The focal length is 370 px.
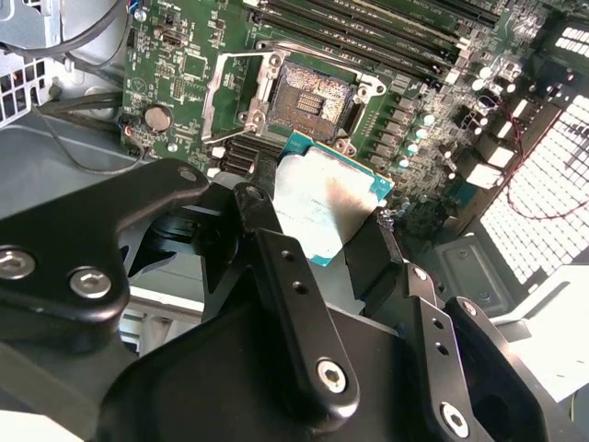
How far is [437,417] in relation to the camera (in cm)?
6.6

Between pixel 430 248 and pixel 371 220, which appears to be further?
pixel 430 248

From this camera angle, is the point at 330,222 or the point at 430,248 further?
the point at 430,248

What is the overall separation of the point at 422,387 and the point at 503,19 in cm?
27.5

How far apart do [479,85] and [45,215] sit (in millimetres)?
290

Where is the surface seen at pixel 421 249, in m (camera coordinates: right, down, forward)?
(0.116, 0.027, 0.329)

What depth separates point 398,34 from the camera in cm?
25.5

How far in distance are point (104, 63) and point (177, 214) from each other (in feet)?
0.828

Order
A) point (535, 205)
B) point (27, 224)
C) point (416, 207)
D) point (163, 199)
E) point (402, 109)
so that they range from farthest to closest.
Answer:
point (416, 207)
point (402, 109)
point (535, 205)
point (163, 199)
point (27, 224)

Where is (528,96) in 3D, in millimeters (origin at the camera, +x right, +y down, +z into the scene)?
(177, -92, 271)

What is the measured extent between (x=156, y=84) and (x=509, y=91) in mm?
270

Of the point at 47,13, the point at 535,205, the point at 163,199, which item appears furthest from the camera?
the point at 535,205

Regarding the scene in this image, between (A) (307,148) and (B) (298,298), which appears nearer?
(B) (298,298)

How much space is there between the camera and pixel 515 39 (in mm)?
257

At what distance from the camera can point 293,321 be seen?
70mm

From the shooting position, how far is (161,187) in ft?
0.309

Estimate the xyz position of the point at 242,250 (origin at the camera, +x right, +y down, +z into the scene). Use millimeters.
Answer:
(-13, 8, 96)

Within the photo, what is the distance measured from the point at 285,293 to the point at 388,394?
0.029 m

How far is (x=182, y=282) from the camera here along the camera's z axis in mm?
218

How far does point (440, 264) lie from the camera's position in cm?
29.6

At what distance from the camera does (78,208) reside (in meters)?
0.075

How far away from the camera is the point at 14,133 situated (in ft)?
0.941

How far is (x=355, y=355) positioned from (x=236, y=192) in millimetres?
60
